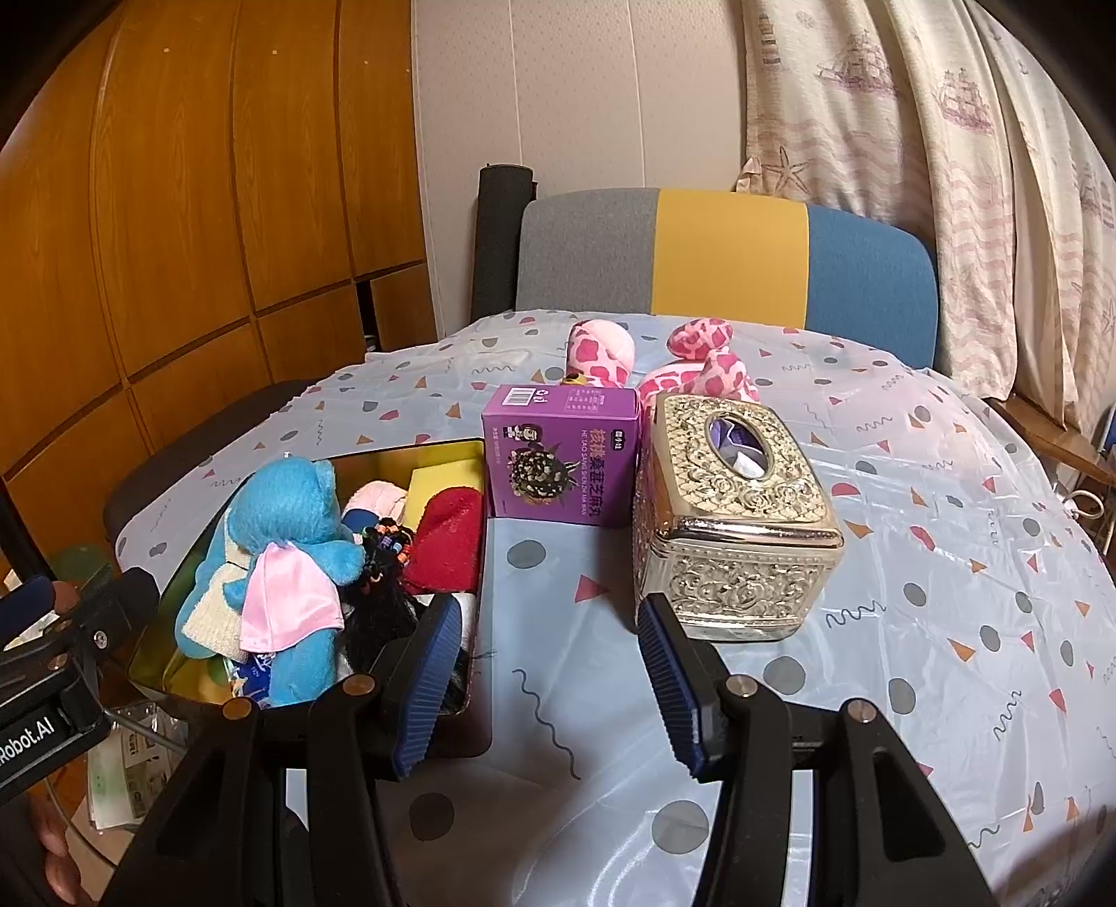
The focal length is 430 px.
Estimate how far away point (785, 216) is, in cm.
74.9
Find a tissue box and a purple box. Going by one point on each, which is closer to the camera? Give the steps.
Tissue box: pixel (741, 552), depth ≈ 21.2 cm
Purple box: pixel (559, 448), depth ≈ 32.6 cm
Comparison: 21.2 < 32.6
Answer: tissue box
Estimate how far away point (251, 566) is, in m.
0.200
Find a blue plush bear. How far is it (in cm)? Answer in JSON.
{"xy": [288, 505], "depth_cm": 20.2}
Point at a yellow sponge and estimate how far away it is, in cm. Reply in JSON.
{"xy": [462, 474], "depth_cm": 38.6}
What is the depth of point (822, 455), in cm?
43.9
